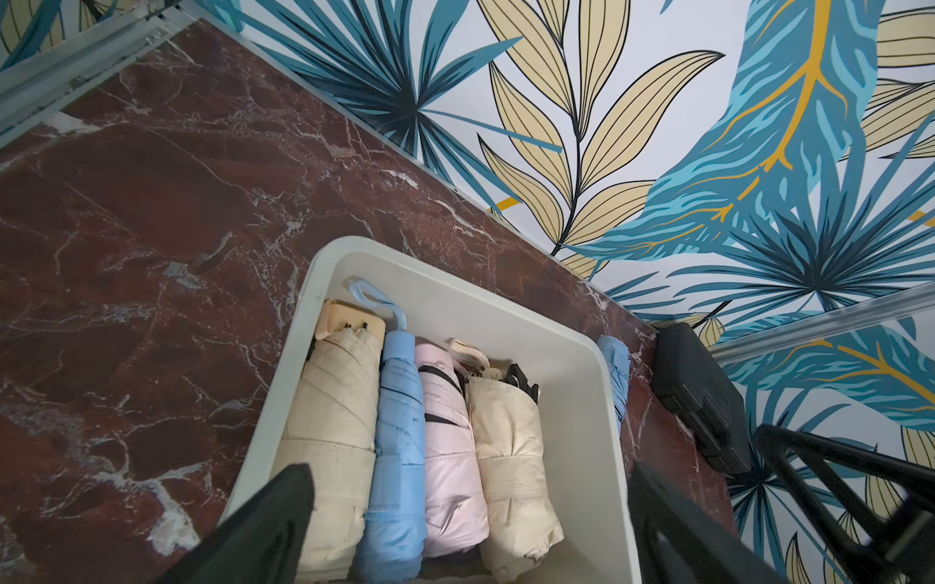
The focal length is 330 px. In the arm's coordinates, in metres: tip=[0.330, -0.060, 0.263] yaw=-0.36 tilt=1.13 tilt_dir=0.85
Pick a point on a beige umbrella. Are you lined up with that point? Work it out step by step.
Beige umbrella: at (332, 414)
Spot straight below the gripper: (282, 493)
Offset right in the image ≈ -0.001 m
Offset up in the image ≈ 0.040 m
Image right, in the arm's axes = (cos(yaw), sin(yaw)) = (cos(-0.36), sin(-0.36)) = (0.936, -0.352)
Image up, in the arm's axes = (-sin(yaw), cos(yaw)) = (0.352, 0.936)
Move = offset right × image right + offset up × image up = -0.001 × (0.936, -0.352) + 0.040 × (0.352, 0.936) = (0.013, 0.038) m
Goal = tip + move = (0.330, -0.060) + (0.013, 0.038) = (0.343, -0.022) m
Distance to move = √(0.013² + 0.038²) = 0.040 m
Lined up (within 0.02 m)? 0.040 ≥ 0.02, so no
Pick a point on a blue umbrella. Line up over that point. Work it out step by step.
Blue umbrella: at (394, 532)
Spot straight below the gripper: (282, 493)
Offset right in the image ≈ 0.050 m
Offset up in the image ≈ -0.021 m
Image right, in the arm's axes = (cos(yaw), sin(yaw)) = (cos(-0.36), sin(-0.36)) = (0.936, -0.352)
Image up, in the arm's axes = (-sin(yaw), cos(yaw)) = (0.352, 0.936)
Move = offset right × image right + offset up × image up = 0.050 × (0.936, -0.352) + (-0.021) × (0.352, 0.936) = (0.039, -0.037) m
Goal = tip + move = (0.330, -0.060) + (0.039, -0.037) = (0.369, -0.097) m
Distance to move = √(0.039² + (-0.037)²) = 0.054 m
Lined up already (within 0.02 m)? 0.054 ≥ 0.02, so no
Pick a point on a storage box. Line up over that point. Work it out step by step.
Storage box: at (449, 309)
Spot straight below the gripper: (282, 493)
Offset right in the image ≈ 0.075 m
Offset up in the image ≈ 0.130 m
Image right, in the arm's axes = (cos(yaw), sin(yaw)) = (cos(-0.36), sin(-0.36)) = (0.936, -0.352)
Image up, in the arm's axes = (-sin(yaw), cos(yaw)) = (0.352, 0.936)
Move = offset right × image right + offset up × image up = 0.075 × (0.936, -0.352) + 0.130 × (0.352, 0.936) = (0.116, 0.095) m
Goal = tip + move = (0.330, -0.060) + (0.116, 0.095) = (0.446, 0.035) m
Distance to move = √(0.116² + 0.095²) = 0.150 m
Lined up already (within 0.02 m)? 0.150 ≥ 0.02, so no
